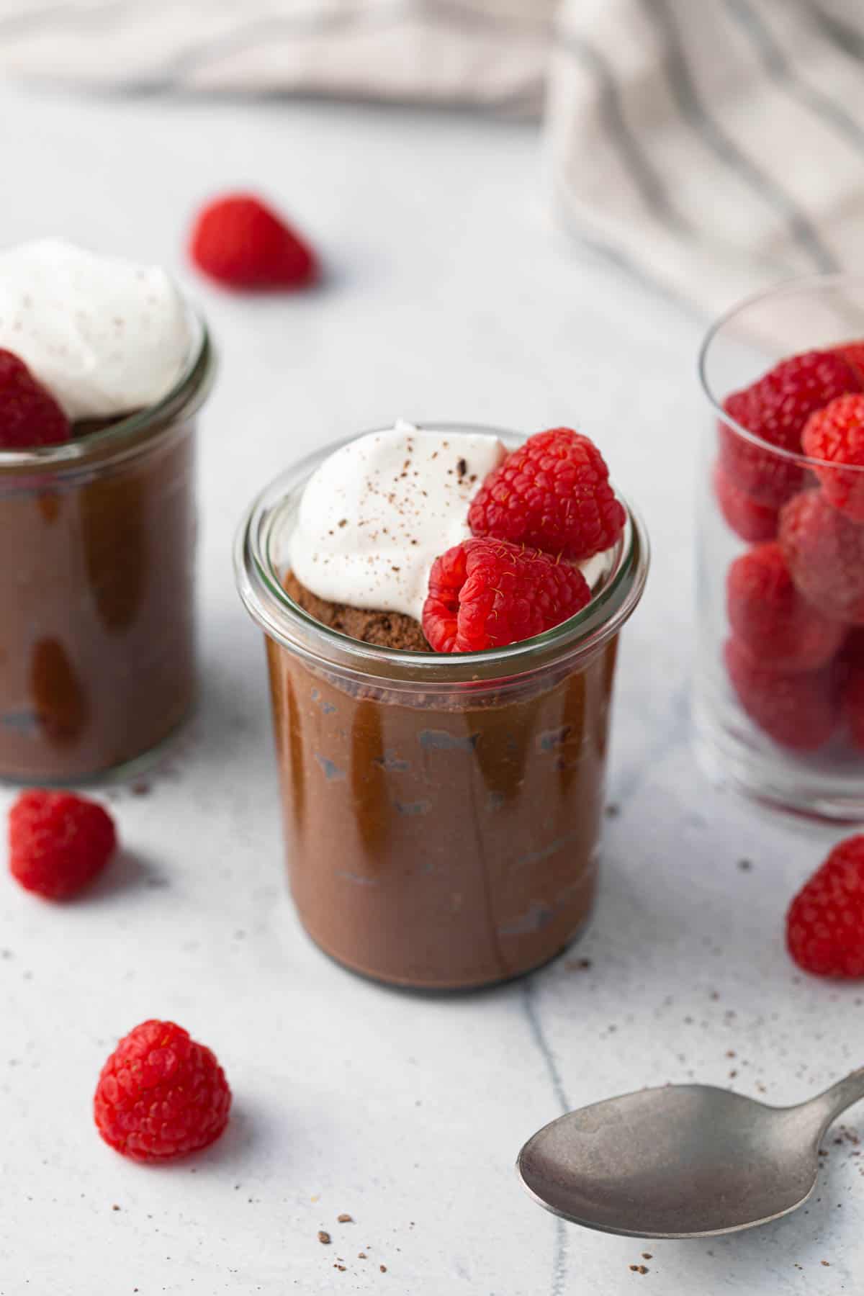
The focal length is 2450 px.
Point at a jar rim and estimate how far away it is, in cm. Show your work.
Pixel: (421, 662)
Edge pixels: (238, 577), (623, 620)
Span in pixels = √((623 − 238)² + (620 − 577)²) = 387 px
Physical span ≈ 6.6 cm
Distance = focal length × physical span / span in pixels = 2450 × 6.6 / 387 = 41.8 cm
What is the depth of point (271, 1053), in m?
0.444
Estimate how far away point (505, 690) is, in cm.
41.1
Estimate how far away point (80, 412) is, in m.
0.470
